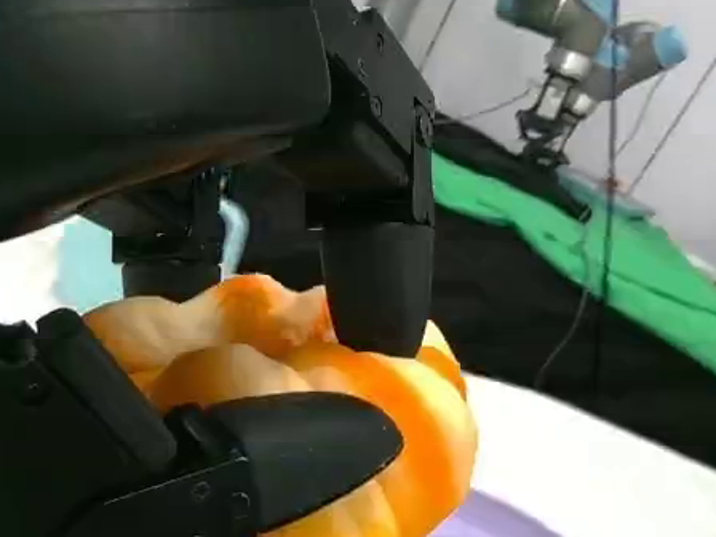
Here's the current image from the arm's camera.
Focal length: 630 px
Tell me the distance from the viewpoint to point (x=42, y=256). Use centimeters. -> 38.8cm
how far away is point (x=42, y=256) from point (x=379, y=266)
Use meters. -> 0.328m
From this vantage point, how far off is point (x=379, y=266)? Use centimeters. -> 13.0cm
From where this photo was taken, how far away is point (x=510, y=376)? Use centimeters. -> 75.5cm
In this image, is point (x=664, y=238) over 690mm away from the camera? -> Yep
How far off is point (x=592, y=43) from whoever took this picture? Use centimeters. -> 105.8cm
